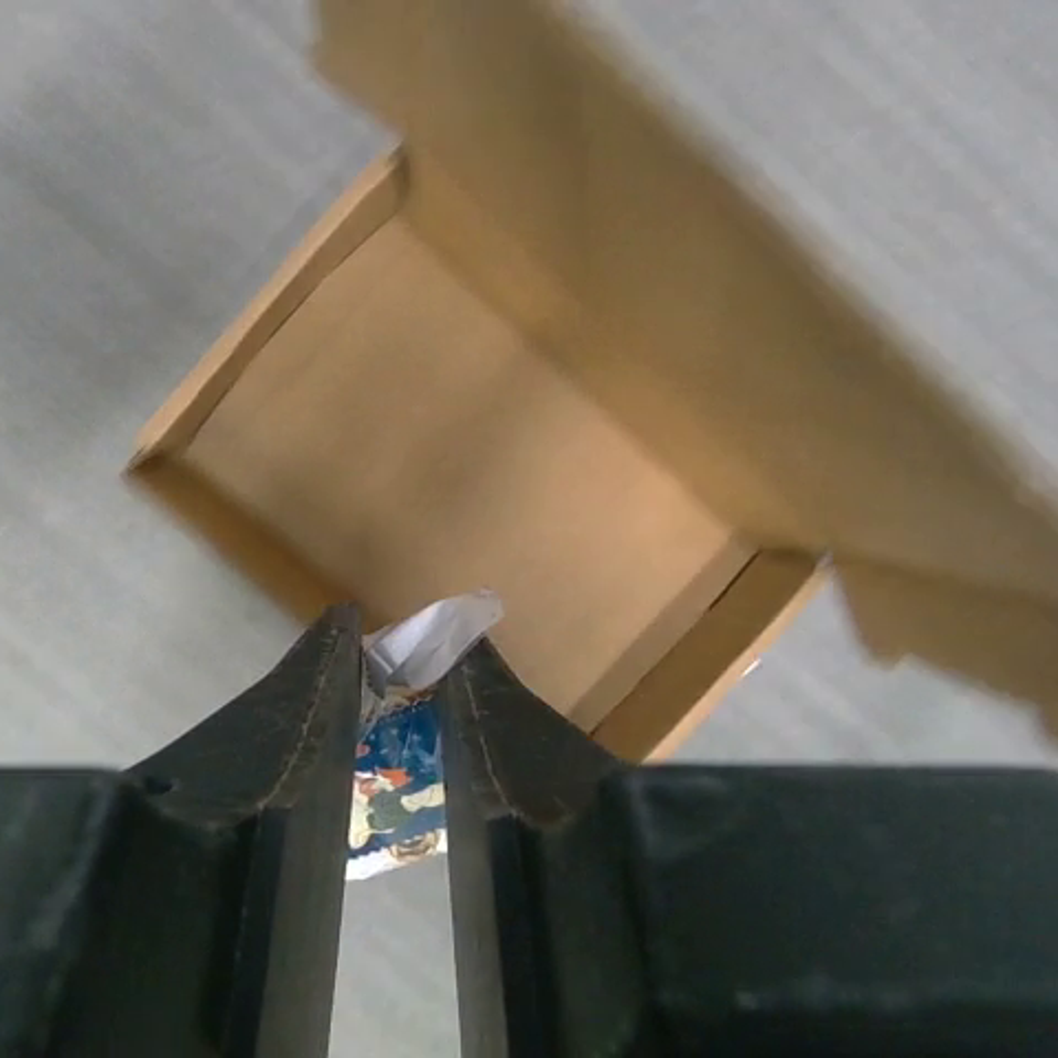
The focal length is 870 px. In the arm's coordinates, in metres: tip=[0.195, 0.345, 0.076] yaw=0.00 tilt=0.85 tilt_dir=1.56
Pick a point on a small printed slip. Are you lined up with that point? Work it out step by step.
Small printed slip: at (433, 627)
Where the gripper would land if lowered straight down: (397, 632)
Offset right in the picture ≈ 0.005 m
Offset up in the picture ≈ 0.004 m
Picture right, in the arm's axes = (cos(yaw), sin(yaw)) = (cos(0.00), sin(0.00)) = (1.000, 0.000)
Picture up, in the arm's axes = (-sin(yaw), cos(yaw)) = (0.000, 1.000)
Move = offset right · picture right + offset up · picture up = 0.005 · (1.000, 0.000) + 0.004 · (0.000, 1.000) = (0.005, 0.004) m
Target = tip + move = (0.195, 0.345) + (0.005, 0.004) = (0.200, 0.349) m
Length of the move = √(0.005² + 0.004²) = 0.006 m
Lined up (within 0.02 m)? 0.006 < 0.02, so yes
